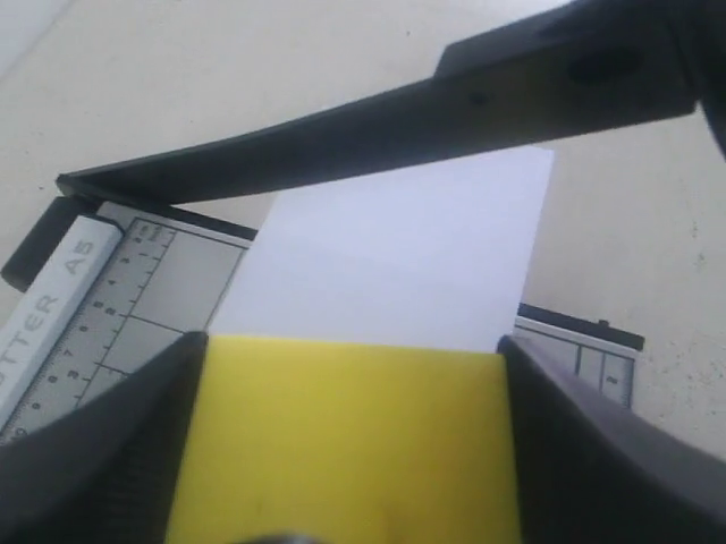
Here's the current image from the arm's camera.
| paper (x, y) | <397, 249> |
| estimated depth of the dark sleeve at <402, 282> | No dark sleeve in this image |
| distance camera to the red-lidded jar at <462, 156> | Not visible |
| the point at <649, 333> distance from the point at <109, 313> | 21.8 centimetres |
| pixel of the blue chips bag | Not in this picture |
